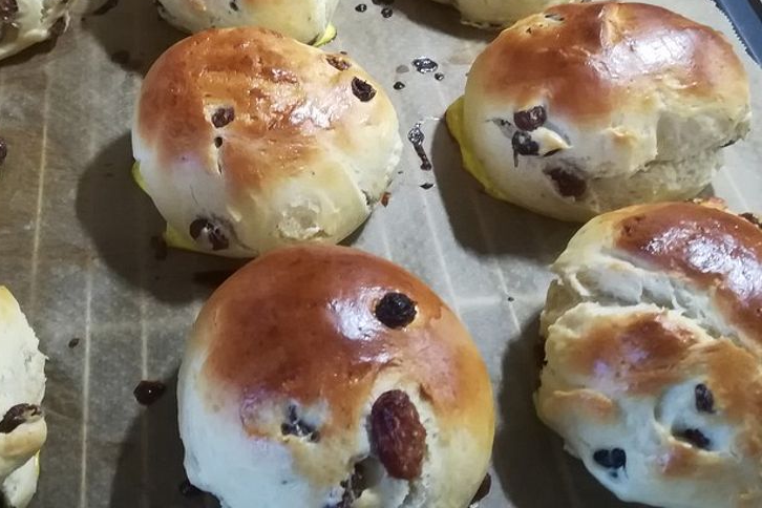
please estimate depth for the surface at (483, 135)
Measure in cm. 44.4 centimetres
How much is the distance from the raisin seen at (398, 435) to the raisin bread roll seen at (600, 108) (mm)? 132 millimetres
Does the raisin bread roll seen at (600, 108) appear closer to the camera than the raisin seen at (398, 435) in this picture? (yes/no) No
